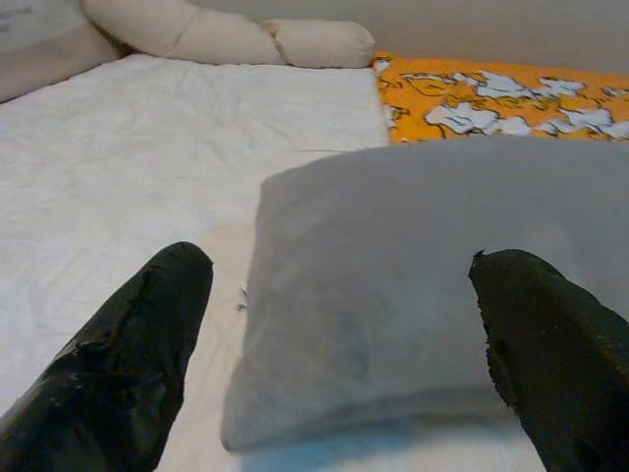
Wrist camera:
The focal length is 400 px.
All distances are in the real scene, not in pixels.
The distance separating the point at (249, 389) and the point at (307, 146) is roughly 47.7 centimetres.
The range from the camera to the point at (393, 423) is 25.9 centimetres.
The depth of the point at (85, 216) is 44.1 centimetres.
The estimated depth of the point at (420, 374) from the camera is 19.5 centimetres.
